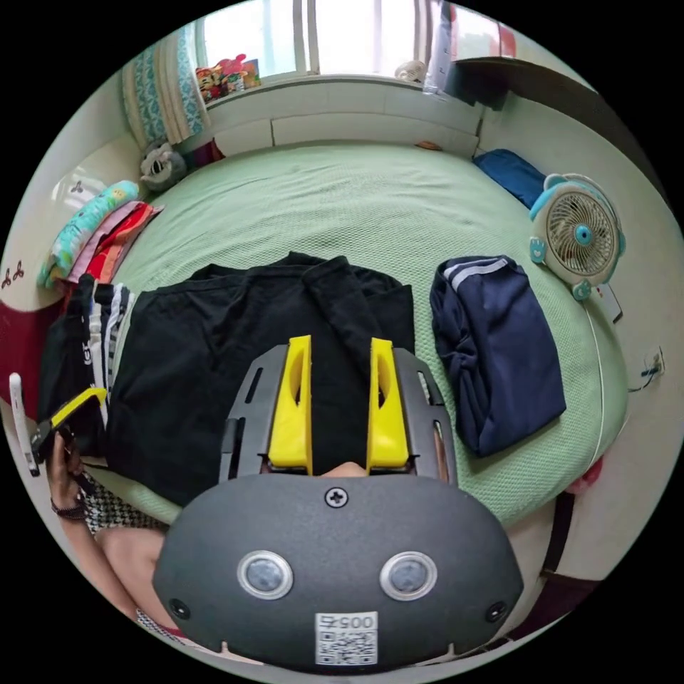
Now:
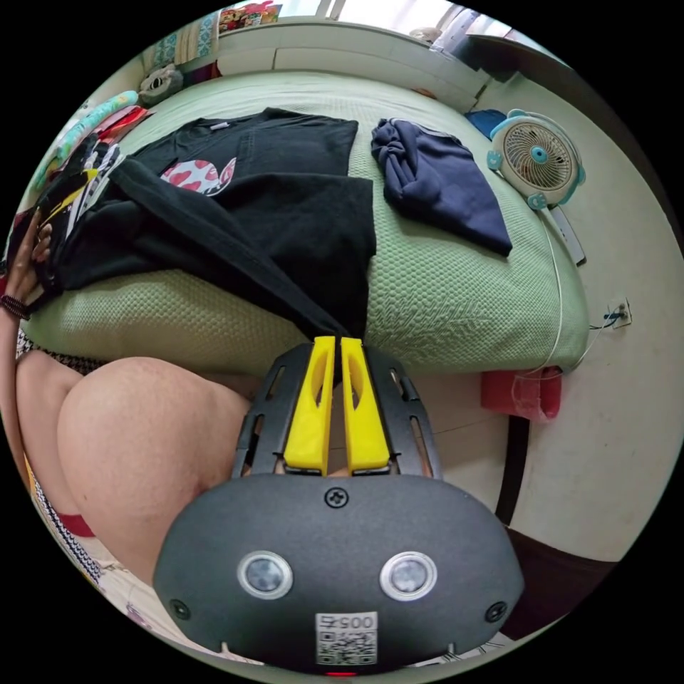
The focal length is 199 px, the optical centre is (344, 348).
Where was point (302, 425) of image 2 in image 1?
moved
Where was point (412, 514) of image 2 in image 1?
on the gripper
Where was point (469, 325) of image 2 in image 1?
[515, 512]
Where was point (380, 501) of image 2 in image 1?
on the gripper
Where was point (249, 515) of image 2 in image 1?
on the gripper
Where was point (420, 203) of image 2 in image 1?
[492, 449]
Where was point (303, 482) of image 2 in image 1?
on the gripper
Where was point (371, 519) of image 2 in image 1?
on the gripper
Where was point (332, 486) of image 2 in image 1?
on the gripper
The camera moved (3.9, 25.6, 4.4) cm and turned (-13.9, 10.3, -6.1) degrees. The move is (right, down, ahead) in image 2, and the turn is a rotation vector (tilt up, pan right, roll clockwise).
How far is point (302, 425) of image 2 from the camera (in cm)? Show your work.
In image 1: it moved, so can't triangulate
Depth by eye ≈ 7.1 cm
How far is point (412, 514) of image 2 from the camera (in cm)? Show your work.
In image 1: it moves with the camera, so can't triangulate
Depth by eye ≈ 4.1 cm
